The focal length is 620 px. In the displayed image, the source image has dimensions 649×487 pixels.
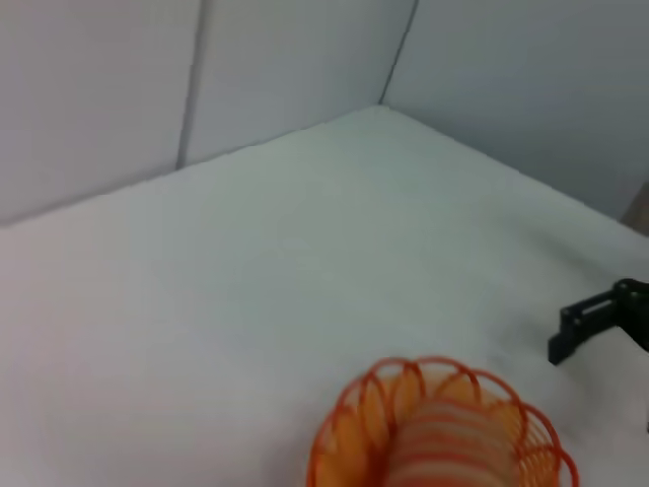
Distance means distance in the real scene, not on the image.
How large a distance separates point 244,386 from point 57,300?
0.416 feet

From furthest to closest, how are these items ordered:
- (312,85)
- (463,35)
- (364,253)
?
(463,35), (312,85), (364,253)

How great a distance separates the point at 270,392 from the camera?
1.217ft

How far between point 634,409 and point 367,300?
0.214 metres

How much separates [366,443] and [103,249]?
0.749ft

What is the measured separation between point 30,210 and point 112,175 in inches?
2.82

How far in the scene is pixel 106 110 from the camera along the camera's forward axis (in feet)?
1.473

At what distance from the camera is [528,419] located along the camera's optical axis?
373 mm

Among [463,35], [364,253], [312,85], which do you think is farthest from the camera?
[463,35]

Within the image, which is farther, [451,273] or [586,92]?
[586,92]

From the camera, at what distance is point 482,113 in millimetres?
825

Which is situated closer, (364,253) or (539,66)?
(364,253)

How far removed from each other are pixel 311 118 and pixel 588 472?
476 mm

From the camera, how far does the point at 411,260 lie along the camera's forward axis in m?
0.548

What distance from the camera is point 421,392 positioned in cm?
35.7

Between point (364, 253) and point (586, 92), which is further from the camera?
point (586, 92)

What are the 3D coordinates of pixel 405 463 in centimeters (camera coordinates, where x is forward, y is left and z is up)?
(31.4, -4.4, -11.0)

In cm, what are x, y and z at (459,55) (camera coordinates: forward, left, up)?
(81.0, -18.5, 24.9)

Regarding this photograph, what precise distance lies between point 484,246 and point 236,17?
314mm

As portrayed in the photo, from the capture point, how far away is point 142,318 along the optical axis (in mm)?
390

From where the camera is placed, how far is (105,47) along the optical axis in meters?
0.416

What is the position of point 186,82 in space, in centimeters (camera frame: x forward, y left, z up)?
(50.4, 10.7, 13.3)

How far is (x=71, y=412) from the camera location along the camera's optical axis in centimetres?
31.9
